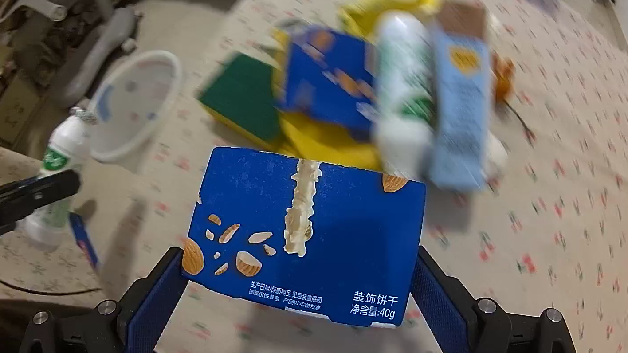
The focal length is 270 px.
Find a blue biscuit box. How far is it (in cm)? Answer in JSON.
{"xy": [321, 238], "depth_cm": 9.4}
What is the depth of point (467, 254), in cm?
15.9
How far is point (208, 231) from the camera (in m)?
0.10
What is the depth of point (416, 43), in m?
0.15
